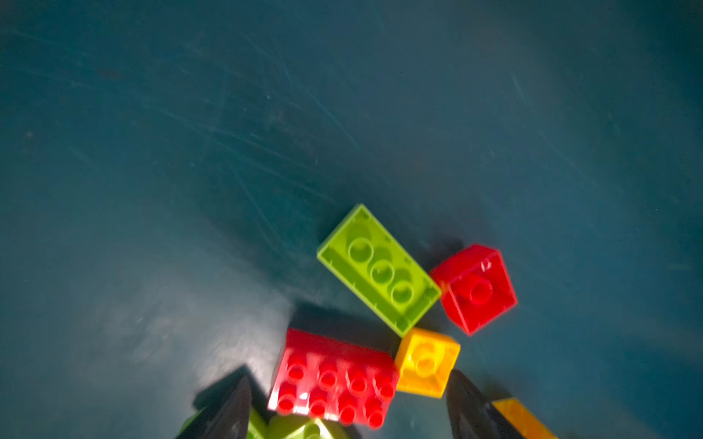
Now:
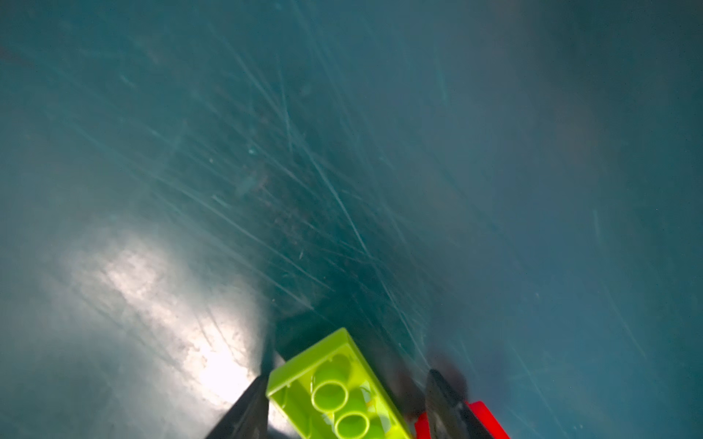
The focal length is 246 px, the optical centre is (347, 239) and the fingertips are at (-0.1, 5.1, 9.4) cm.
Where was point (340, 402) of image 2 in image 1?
[369, 256]
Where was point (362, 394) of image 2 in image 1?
[383, 248]
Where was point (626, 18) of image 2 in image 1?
out of view
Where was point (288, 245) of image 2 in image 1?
[306, 157]
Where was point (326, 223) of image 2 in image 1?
[327, 134]
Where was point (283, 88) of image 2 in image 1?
[278, 49]
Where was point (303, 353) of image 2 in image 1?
[334, 229]
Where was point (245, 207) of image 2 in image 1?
[272, 137]
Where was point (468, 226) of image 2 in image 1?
[424, 114]
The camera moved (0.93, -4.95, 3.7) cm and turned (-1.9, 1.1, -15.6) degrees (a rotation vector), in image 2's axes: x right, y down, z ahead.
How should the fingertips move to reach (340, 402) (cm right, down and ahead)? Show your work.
Match in image 1: (369, 256)
Lens distortion: small
Corrected for the turn = (369, 256) rotated by (1.9, -1.1, 15.6) degrees = (360, 253)
Shift in y = 253 − 402 = -149 px
Pixels from centre = 253 − 239 = 14 px
Depth = (focal length × move down − pixels from centre × move ahead) / shift = (246 × (-4.95) − 14 × 3.7) / (-149) = (-1217.7 − 51.8) / (-149) = -1269.5 / (-149) = 8.5 cm
Right of the camera ≈ -0.2 cm
Down from the camera ≈ 5.3 cm
Offset = (right, down, depth) − fingertips = (-0.2, 5.3, 8.5) − (-0.1, 5.1, 9.4) = (-0.1, 0.2, -0.9) cm
Would the fingertips close on that exact spot? yes
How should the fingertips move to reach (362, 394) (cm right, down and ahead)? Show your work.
Match in image 1: (383, 248)
Lens distortion: small
Corrected for the turn = (383, 248) rotated by (1.9, -1.1, 15.6) degrees = (376, 249)
Shift in y = 249 − 394 = -145 px
Pixels from centre = 249 − 239 = 10 px
Depth = (focal length × move down − pixels from centre × move ahead) / shift = (246 × (-4.95) − 10 × 3.7) / (-145) = (-1217.7 − 37) / (-145) = -1254.7 / (-145) = 8.7 cm
Right of the camera ≈ 0.5 cm
Down from the camera ≈ 5.1 cm
Offset = (right, down, depth) − fingertips = (0.5, 5.1, 8.7) − (-0.1, 5.1, 9.4) = (0.6, 0.0, -0.7) cm
Would the fingertips close on that exact spot? yes
